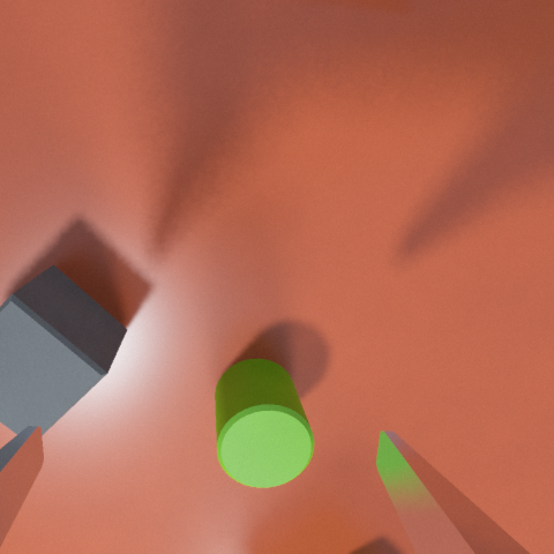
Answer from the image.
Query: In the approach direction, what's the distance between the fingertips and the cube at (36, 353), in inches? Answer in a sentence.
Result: The remaining forward travel before the fingers are even with the cube at (36, 353) is 1.0in.
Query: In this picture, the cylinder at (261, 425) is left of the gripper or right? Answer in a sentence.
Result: In the photo, the cylinder at (261, 425) is found to the right of the gripper.
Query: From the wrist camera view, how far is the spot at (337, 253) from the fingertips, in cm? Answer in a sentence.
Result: From the fingertips, the distance to the spot at (337, 253) comes to 8.2cm.
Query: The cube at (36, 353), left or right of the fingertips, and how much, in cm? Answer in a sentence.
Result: Relative to the jaws, the side-to-side position of the cube at (36, 353) is 4.9cm to the left.
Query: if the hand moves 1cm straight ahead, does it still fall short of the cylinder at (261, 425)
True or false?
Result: true
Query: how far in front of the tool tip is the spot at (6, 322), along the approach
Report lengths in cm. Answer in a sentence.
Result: Projected onto the approach axis, the distance from the fingertips to the spot at (6, 322) comes to 2.5cm.
